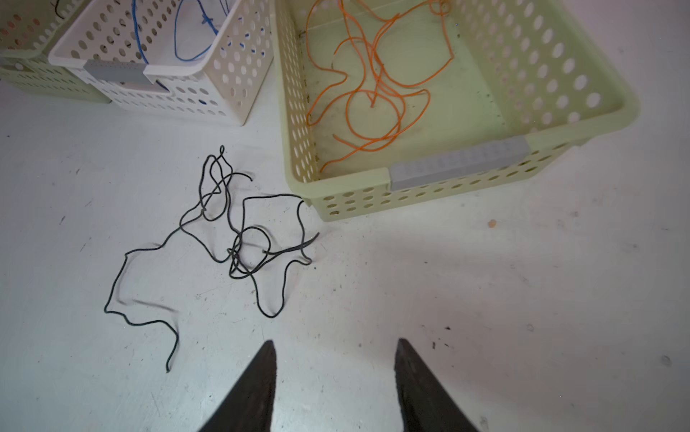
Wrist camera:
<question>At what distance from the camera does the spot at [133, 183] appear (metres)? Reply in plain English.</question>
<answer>Looking through the camera, the spot at [133, 183] is about 0.292 m away.</answer>
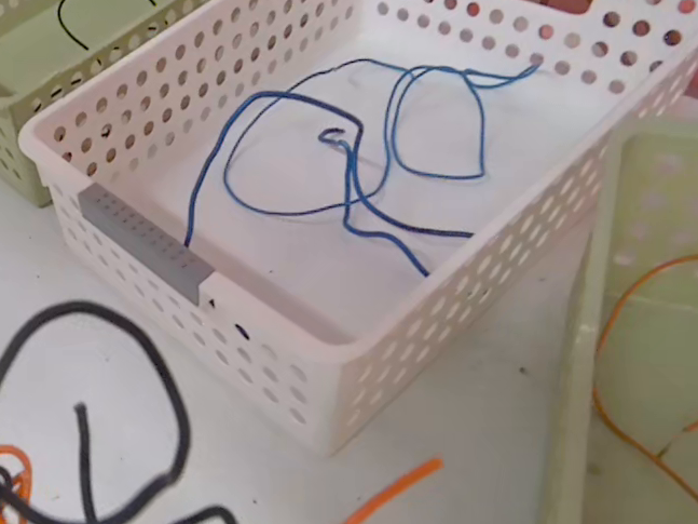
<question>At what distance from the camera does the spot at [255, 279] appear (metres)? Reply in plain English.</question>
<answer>Looking through the camera, the spot at [255, 279] is about 0.403 m away.</answer>
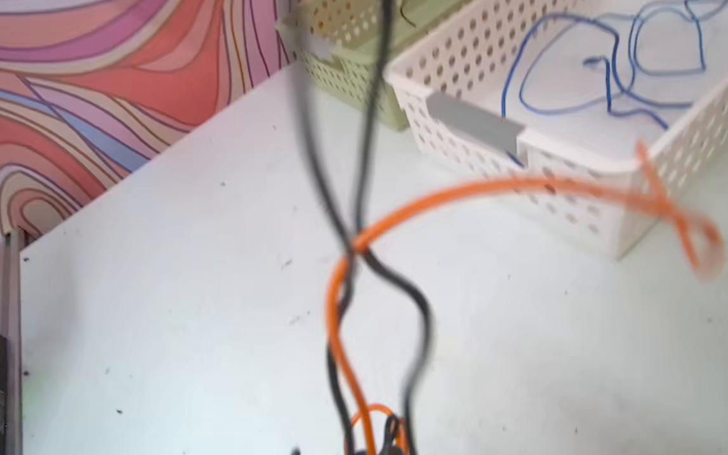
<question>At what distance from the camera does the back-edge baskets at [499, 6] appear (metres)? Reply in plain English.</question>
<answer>Looking through the camera, the back-edge baskets at [499, 6] is about 0.379 m away.</answer>
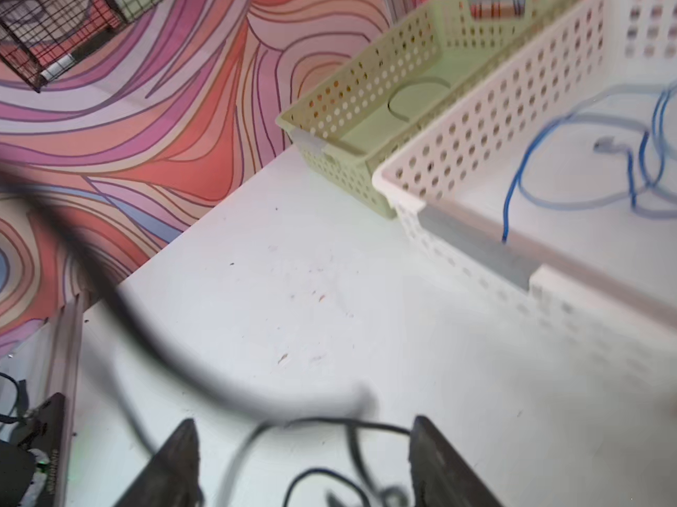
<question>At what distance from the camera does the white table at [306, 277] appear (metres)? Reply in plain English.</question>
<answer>Looking through the camera, the white table at [306, 277] is about 0.369 m away.</answer>
